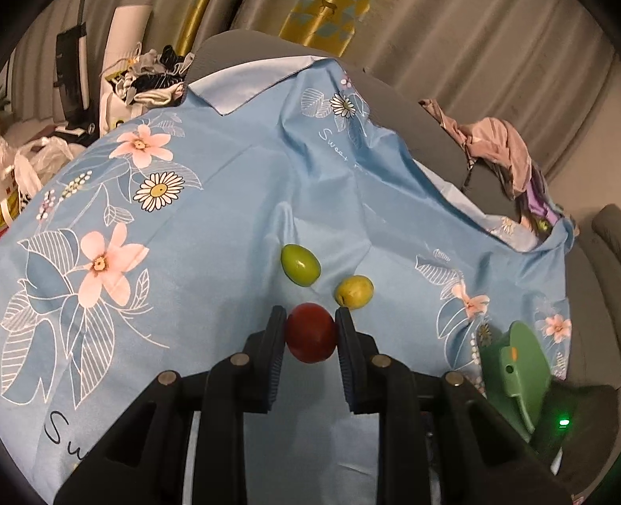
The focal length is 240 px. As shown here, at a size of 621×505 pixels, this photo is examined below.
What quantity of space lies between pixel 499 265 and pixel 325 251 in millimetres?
503

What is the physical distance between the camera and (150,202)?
0.228m

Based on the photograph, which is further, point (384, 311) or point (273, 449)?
point (384, 311)

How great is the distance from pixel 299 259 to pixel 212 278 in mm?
87

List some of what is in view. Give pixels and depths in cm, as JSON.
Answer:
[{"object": "blue flowered cloth", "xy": [218, 216], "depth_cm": 26.0}, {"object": "yellow-green fruit", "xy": [354, 292], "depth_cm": 24.0}, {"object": "green fruit", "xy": [300, 264], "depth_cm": 23.7}, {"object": "grey sofa-like seat", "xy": [416, 113], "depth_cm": 49.5}, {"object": "dark red fruit", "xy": [312, 333], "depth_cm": 11.1}]

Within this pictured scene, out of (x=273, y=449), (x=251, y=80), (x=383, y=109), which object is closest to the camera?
(x=273, y=449)

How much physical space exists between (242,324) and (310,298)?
0.078 m

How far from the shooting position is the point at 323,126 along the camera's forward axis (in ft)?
1.523

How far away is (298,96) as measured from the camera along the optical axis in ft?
1.350

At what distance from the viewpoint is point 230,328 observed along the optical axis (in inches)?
7.57

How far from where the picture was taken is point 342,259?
0.279 metres

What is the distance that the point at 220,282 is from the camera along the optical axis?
215 mm

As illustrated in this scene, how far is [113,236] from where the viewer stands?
0.602 feet

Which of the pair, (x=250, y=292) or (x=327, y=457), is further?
(x=250, y=292)

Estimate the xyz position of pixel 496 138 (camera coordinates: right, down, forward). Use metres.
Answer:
(0.526, -0.325, 0.481)

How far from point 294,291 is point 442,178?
0.508 meters

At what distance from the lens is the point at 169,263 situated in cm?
20.1

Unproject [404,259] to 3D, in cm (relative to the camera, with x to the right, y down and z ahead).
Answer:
(12.5, 0.9, 30.7)
